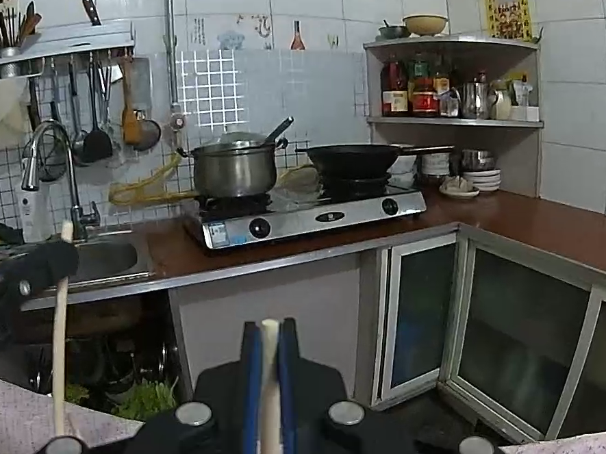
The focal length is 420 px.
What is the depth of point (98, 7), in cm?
126.4
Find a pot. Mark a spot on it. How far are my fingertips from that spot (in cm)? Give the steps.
Where the fingertips would meet: pixel (269, 338), depth ≈ 12.9 cm
Pot: pixel (236, 169), depth ≈ 116.0 cm
Ahead = object depth − fingertip depth = 116.0 − 12.9 = 103.1 cm
Right of the fingertips ≈ -8.3 cm
Down from the fingertips ≈ -18.2 cm
Distance = √(ahead² + right² + down²) = √(103.1² + (-8.3)² + (-18.2)²) = 105.0 cm
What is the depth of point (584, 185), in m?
1.286
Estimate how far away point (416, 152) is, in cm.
135.3
